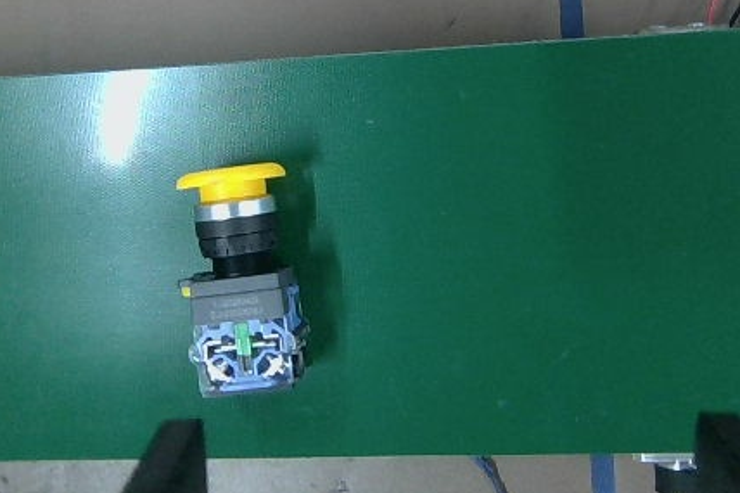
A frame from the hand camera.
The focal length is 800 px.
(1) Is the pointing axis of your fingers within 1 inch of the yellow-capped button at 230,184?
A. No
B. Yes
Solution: A.
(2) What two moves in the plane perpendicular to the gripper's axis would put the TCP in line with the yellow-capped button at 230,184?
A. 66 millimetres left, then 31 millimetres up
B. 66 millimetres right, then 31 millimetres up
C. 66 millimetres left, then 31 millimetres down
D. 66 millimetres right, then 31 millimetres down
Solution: A.
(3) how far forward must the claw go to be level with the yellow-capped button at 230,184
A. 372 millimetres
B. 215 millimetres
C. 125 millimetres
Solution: C.
